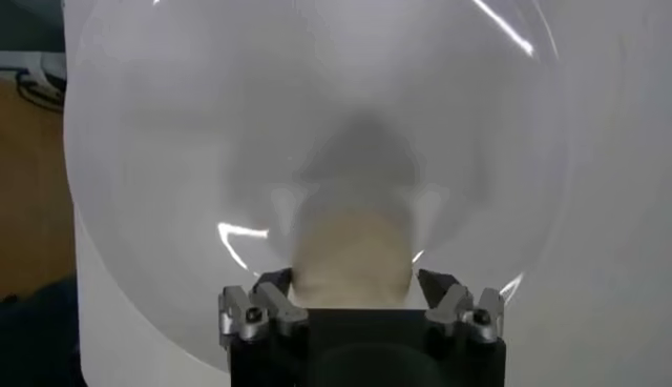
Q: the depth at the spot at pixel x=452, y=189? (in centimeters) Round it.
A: Its depth is about 25 centimeters.
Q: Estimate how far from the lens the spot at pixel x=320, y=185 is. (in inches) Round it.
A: 10 inches from the camera.
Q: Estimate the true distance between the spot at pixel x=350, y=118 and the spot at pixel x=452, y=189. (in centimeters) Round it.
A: My estimate is 9 centimeters.
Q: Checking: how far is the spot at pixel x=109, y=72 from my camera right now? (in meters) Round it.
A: Depth: 0.21 meters.
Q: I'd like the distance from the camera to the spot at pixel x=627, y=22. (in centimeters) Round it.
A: That's 24 centimeters.
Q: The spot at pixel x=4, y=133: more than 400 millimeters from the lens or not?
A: Yes.
